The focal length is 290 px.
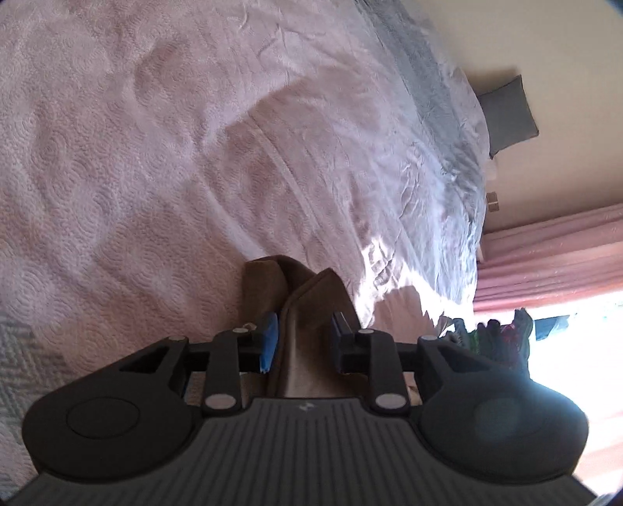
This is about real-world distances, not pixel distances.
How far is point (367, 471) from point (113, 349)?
156mm

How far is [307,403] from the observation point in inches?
2.36

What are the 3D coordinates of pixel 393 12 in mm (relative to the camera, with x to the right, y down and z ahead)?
(336, -903, 802)

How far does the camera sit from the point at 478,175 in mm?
1158

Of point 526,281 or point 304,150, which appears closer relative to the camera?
point 304,150

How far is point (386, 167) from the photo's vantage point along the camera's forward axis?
0.512 m

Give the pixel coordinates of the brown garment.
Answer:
[308,350]

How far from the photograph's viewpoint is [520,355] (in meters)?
0.479

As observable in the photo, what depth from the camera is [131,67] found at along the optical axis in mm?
164

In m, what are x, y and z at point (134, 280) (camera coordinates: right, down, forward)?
(-0.105, 0.020, 0.156)

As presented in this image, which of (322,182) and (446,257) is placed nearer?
(322,182)

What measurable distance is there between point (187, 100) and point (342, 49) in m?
0.416

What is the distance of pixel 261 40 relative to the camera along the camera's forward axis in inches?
11.16

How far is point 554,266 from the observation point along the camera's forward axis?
4.186ft

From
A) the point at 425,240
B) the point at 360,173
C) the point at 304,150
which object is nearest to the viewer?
the point at 304,150

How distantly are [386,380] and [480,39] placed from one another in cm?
184.3

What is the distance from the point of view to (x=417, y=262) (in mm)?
574

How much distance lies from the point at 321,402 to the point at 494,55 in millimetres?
1874
